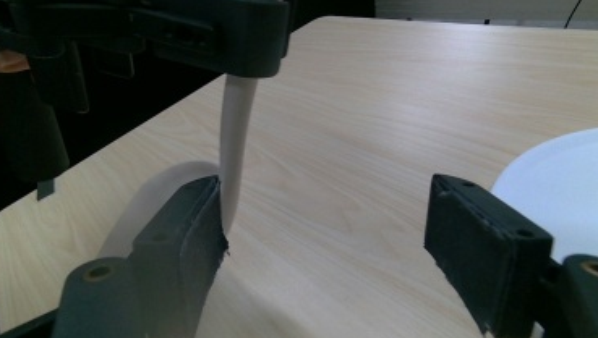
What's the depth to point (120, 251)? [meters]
I'd estimate 0.307 meters.
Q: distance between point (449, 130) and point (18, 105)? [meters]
About 0.308 meters.
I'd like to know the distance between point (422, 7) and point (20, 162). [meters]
Looks like 1.669 meters.
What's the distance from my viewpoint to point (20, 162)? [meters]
It's 0.160 meters away.
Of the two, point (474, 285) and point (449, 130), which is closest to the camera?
Point (474, 285) sits closer.
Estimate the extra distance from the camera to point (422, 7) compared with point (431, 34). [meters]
Point (422, 7) is 1.052 meters farther back.
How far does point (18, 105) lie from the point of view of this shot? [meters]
Its depth is about 0.146 meters.
